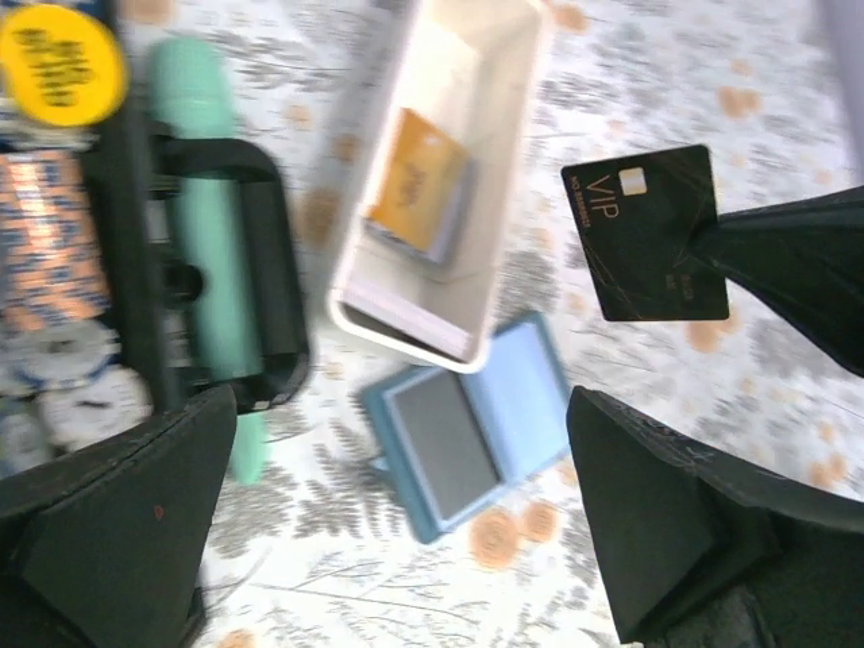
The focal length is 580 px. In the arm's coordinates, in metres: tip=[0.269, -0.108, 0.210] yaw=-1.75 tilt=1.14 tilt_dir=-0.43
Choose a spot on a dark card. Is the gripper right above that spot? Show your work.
Dark card: pixel (643, 199)
Where the gripper would land: (239, 428)
Gap right in the picture ≈ 0.108 m
Gap up in the picture ≈ 0.084 m
Picture right, in the arm's axes = (cos(yaw), sin(yaw)) = (cos(-1.75), sin(-1.75)) = (-0.178, -0.984)
Picture up, in the arm's axes = (-sin(yaw), cos(yaw)) = (0.984, -0.178)
Move = gap right × picture right + gap up × picture up = 0.108 × (-0.178, -0.984) + 0.084 × (0.984, -0.178) = (0.063, -0.121) m
Target = tip + move = (0.269, -0.108) + (0.063, -0.121) = (0.332, -0.229) m
Length of the move = √(0.063² + (-0.121)²) = 0.136 m
Lined up (within 0.02 m)? 0.136 ≥ 0.02, so no
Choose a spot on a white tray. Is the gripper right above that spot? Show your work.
White tray: pixel (467, 61)
Where the gripper would land: (239, 428)
Gap right in the picture ≈ 0.150 m
Gap up in the picture ≈ 0.278 m
Picture right, in the arm's axes = (cos(yaw), sin(yaw)) = (cos(-1.75), sin(-1.75)) = (-0.178, -0.984)
Picture up, in the arm's axes = (-sin(yaw), cos(yaw)) = (0.984, -0.178)
Move = gap right × picture right + gap up × picture up = 0.150 × (-0.178, -0.984) + 0.278 × (0.984, -0.178) = (0.247, -0.197) m
Target = tip + move = (0.269, -0.108) + (0.247, -0.197) = (0.516, -0.305) m
Length of the move = √(0.247² + (-0.197)²) = 0.316 m
Lined up (within 0.02 m)? 0.316 ≥ 0.02, so no
